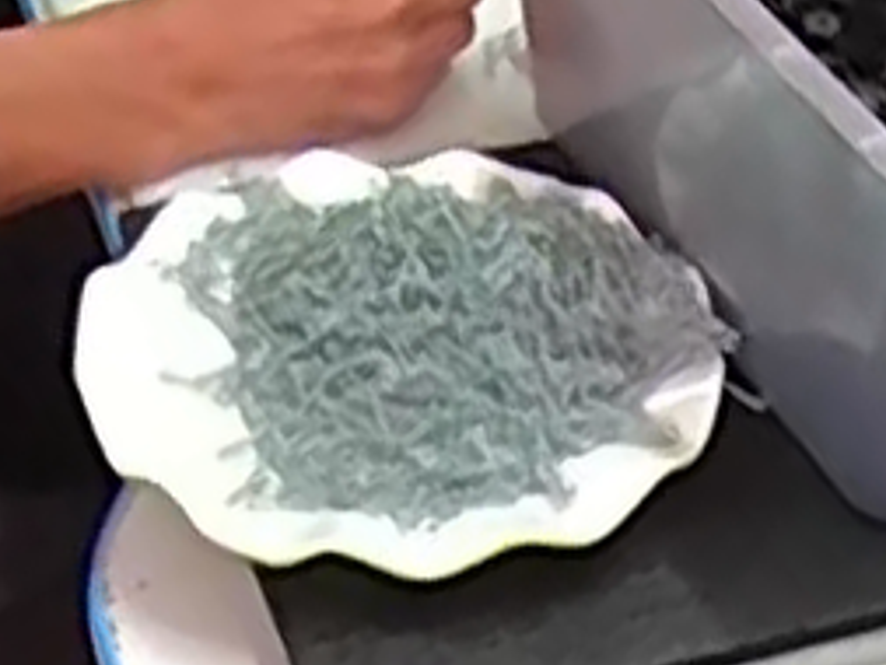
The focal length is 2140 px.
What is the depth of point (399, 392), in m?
0.631
